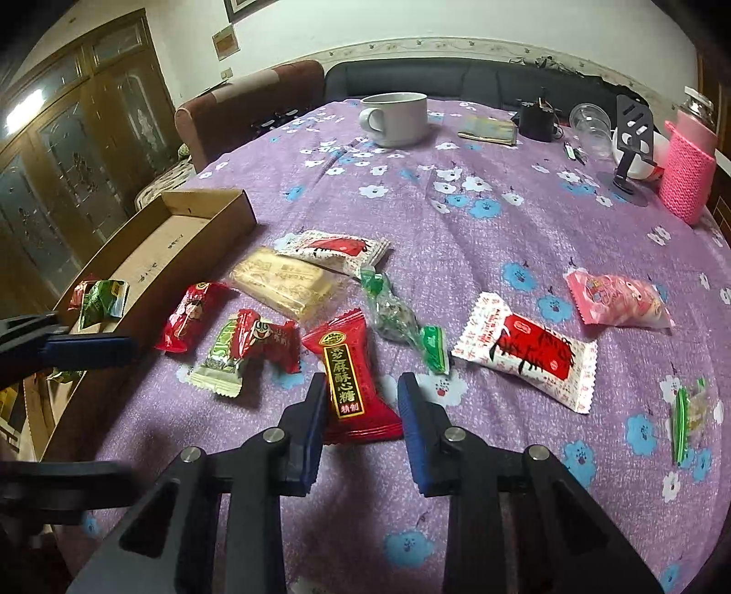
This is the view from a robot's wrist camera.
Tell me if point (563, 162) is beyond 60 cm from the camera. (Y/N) N
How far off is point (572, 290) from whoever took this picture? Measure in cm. 13.7 cm
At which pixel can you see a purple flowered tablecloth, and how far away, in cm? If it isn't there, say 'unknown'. (457, 228), 19.3 cm
